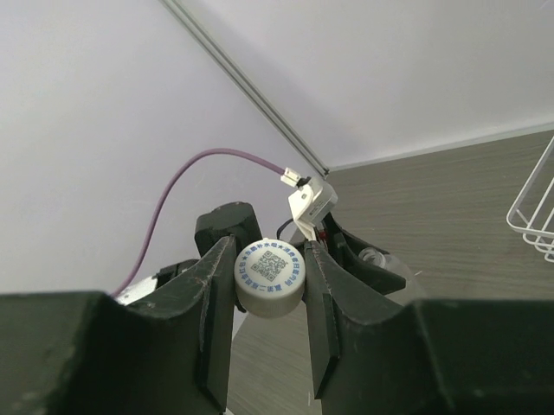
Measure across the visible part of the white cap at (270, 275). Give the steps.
Real size ≈ 3.1 cm
Edge pixels: (270, 239), (270, 317)
Size in pixels = 317 − 239 = 78 px
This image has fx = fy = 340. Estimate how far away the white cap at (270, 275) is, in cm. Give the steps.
Distance = focal length × real size ÷ size in pixels = 340 × 3.1 ÷ 78 = 13.5 cm
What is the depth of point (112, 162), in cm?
78.6
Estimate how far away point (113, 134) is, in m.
0.789
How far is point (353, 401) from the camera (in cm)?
6.7
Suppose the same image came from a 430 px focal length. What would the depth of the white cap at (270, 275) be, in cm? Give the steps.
Distance = focal length × real size ÷ size in pixels = 430 × 3.1 ÷ 78 = 17.1 cm
